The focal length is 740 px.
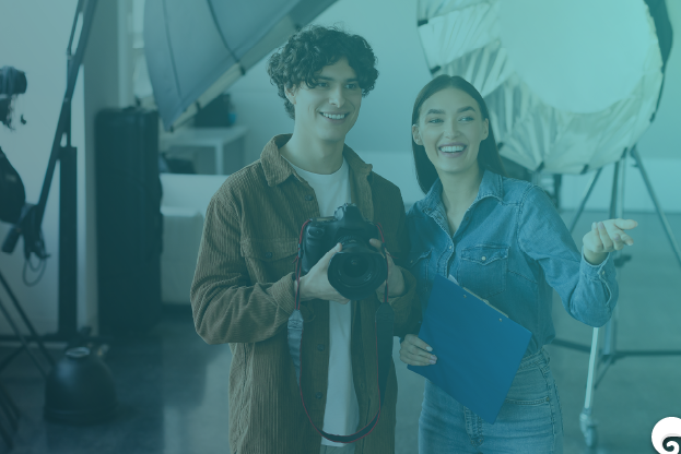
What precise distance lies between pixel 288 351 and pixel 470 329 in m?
0.31

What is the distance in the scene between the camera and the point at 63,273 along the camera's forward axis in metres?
2.91

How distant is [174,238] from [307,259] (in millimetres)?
3225

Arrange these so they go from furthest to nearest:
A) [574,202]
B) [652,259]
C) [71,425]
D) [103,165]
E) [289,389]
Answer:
[574,202]
[652,259]
[103,165]
[71,425]
[289,389]

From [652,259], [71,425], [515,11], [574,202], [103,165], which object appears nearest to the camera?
[515,11]

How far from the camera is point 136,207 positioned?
3.72 m

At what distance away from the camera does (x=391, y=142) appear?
318 inches

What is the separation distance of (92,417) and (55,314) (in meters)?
1.01

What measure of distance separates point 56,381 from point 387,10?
19.5ft

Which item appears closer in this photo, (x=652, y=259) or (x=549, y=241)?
(x=549, y=241)

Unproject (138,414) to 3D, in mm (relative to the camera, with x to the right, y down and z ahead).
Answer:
(-811, 751, 2942)

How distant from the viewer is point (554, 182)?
4.86m

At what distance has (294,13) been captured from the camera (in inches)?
98.0

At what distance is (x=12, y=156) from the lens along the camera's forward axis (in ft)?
11.7

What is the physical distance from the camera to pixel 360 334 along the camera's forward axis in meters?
1.22

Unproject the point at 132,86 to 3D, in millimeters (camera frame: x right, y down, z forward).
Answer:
(-1189, -804, 4205)

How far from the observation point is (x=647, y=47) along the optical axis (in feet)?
7.02

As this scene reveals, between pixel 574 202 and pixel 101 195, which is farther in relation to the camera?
pixel 574 202

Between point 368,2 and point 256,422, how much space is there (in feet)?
23.4

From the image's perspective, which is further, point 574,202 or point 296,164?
point 574,202

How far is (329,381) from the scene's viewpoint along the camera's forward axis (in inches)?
47.4

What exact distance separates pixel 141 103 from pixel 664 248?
4.46 metres

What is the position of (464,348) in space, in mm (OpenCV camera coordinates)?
(212, 209, 1264)
